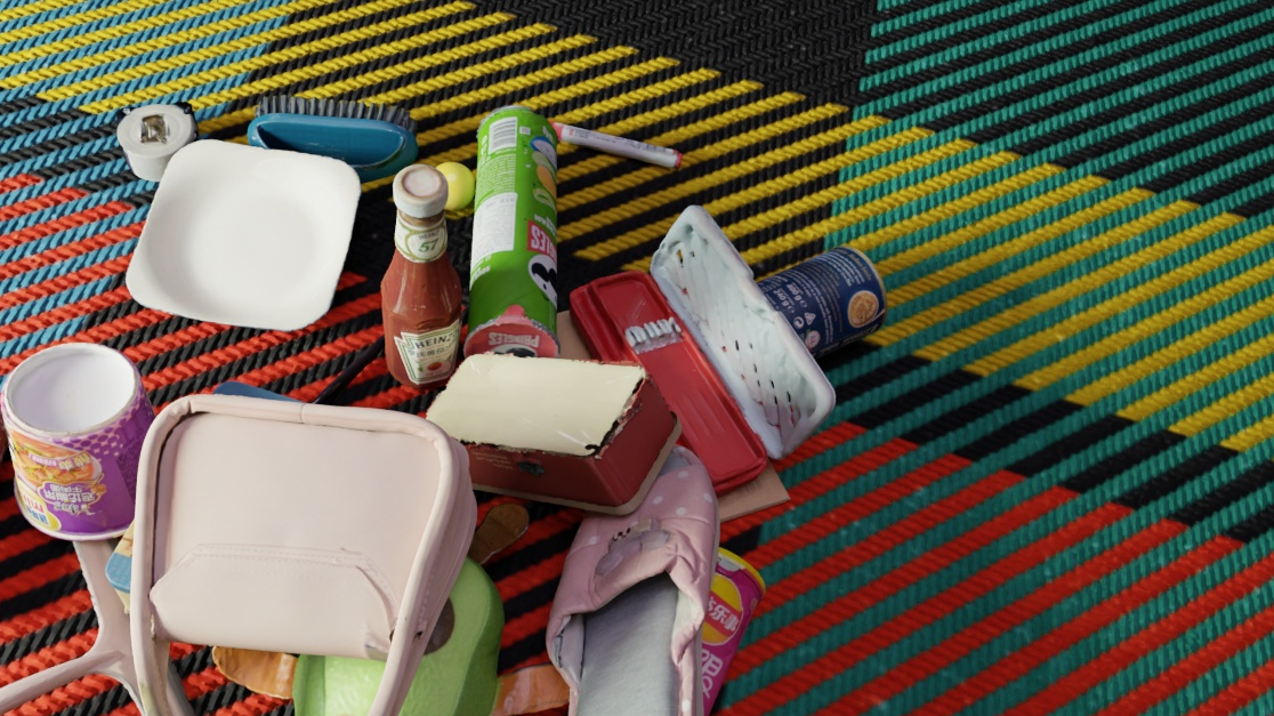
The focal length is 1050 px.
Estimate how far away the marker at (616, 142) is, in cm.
94.0
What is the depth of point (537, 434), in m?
0.674
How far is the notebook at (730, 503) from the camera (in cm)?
80.6
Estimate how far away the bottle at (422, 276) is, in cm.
73.0
